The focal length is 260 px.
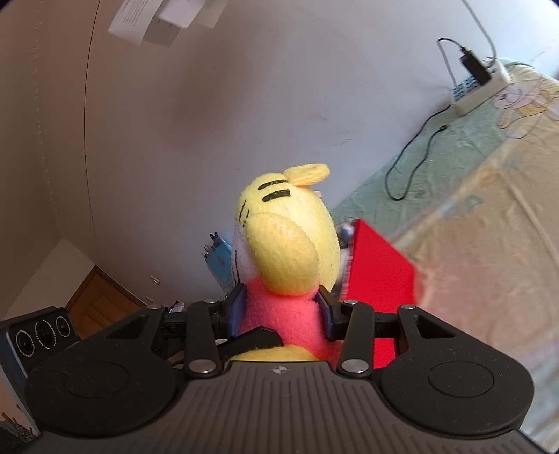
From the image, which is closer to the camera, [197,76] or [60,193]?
[197,76]

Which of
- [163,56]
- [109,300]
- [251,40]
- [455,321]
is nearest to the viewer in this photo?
[455,321]

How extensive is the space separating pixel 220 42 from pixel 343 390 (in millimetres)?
794

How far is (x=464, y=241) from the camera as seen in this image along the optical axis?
0.946 ft

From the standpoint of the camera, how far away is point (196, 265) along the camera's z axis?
1.409 meters

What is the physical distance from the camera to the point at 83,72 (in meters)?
0.750

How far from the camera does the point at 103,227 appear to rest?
5.244 ft

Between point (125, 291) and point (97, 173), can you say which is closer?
point (97, 173)

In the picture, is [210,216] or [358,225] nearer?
[358,225]

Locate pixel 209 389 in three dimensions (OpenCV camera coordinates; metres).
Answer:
(-0.016, 0.036, 0.048)

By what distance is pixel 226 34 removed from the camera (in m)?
0.565

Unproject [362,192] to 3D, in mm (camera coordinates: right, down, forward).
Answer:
(231, -96, 712)

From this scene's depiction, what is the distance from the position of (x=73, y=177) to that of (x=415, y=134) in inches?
75.06

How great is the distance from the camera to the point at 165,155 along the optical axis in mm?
942

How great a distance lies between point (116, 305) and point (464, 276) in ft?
9.671

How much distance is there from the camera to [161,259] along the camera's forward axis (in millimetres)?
1540

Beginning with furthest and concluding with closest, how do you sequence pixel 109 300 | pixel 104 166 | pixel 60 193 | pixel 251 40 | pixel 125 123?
pixel 109 300
pixel 60 193
pixel 104 166
pixel 125 123
pixel 251 40

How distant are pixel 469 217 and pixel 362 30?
0.493 meters

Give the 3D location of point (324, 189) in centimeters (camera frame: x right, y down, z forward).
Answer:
(13.7, -11.9, 82.4)

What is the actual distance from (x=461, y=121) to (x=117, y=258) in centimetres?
234.1

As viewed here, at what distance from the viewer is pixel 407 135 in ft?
2.012

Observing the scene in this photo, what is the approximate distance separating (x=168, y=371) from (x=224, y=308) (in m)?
0.049

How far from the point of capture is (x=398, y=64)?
1.635 feet
